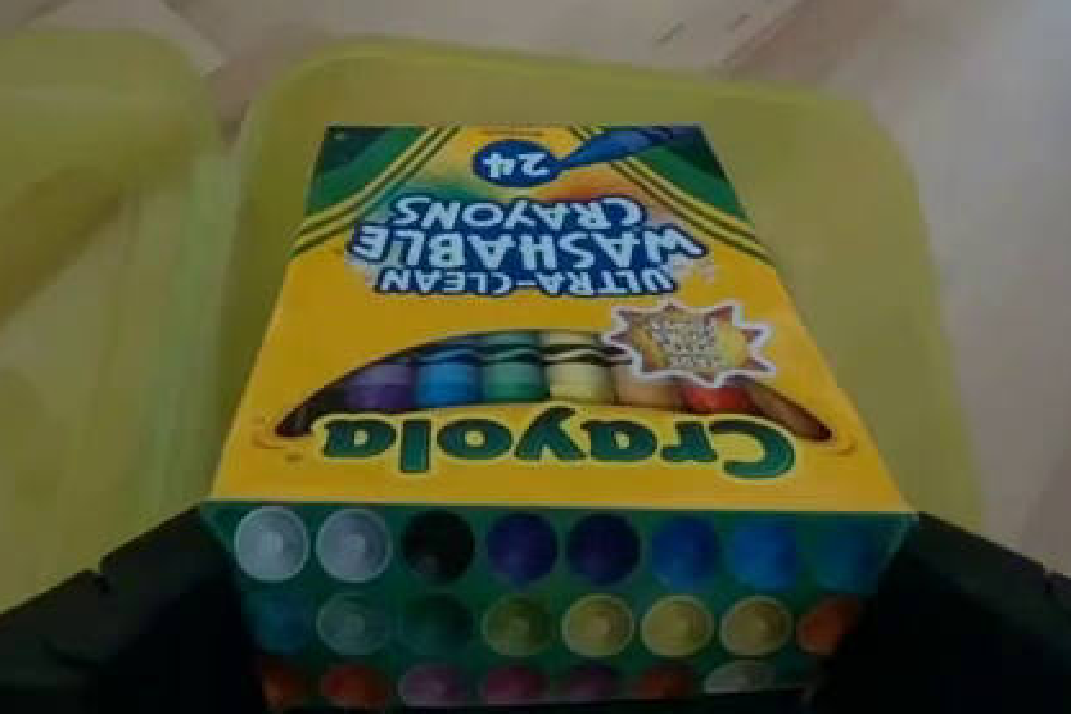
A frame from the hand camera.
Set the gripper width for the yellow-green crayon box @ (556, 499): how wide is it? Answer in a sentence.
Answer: I'd estimate 6.7cm.
